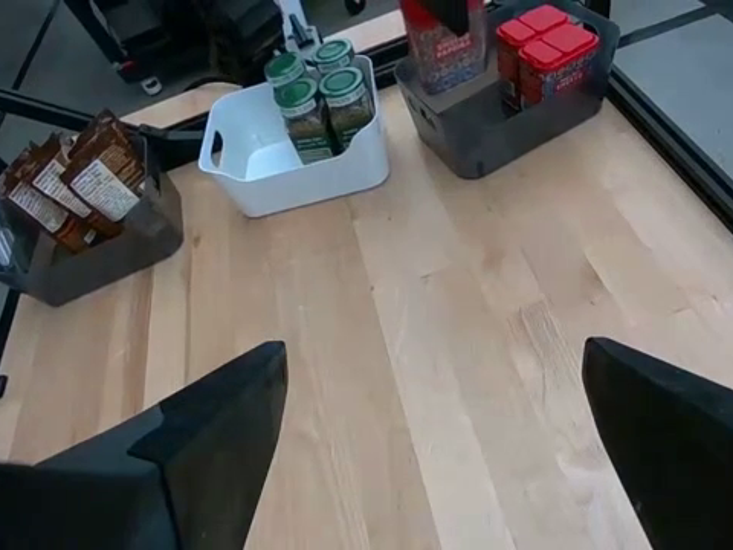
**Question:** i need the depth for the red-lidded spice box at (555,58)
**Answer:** I'd estimate 46 centimeters.

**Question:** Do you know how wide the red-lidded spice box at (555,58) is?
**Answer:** Something like 5 centimeters.

